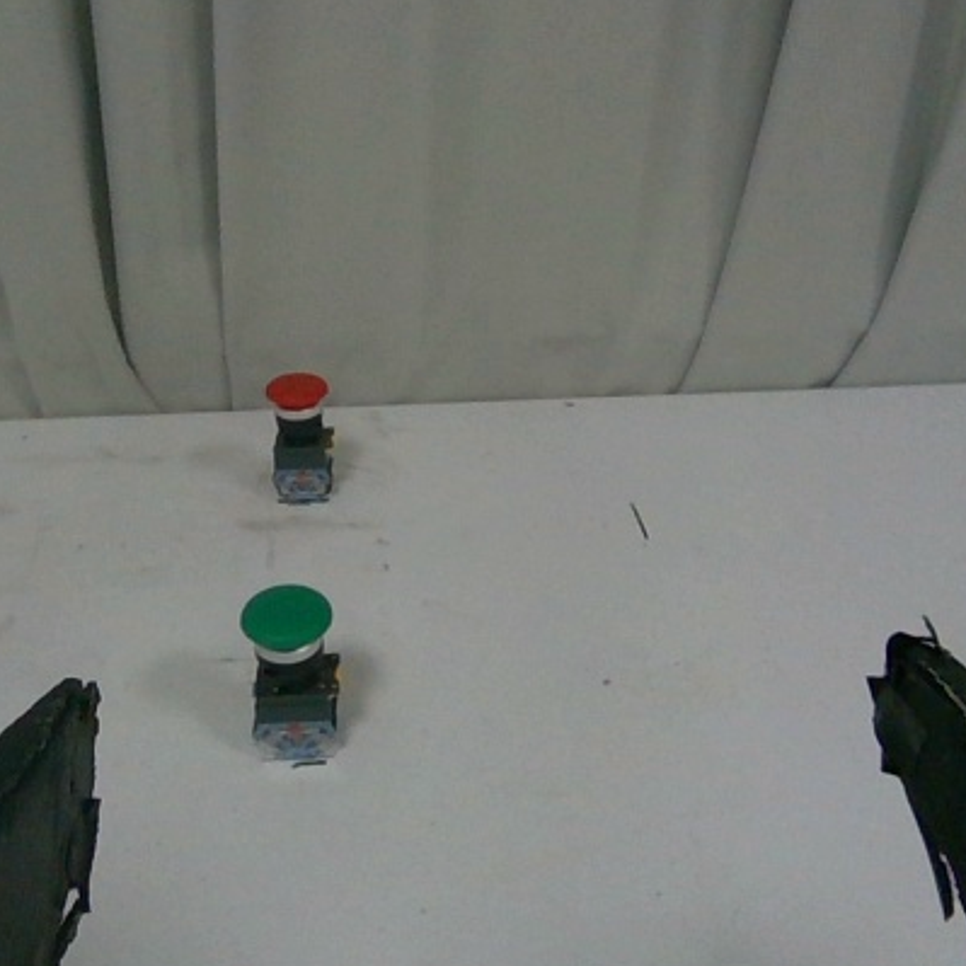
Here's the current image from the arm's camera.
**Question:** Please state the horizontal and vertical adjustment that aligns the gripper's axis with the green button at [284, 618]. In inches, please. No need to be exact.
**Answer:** left 2 and down 7

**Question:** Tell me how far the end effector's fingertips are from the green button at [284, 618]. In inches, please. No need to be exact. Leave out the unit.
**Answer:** 12

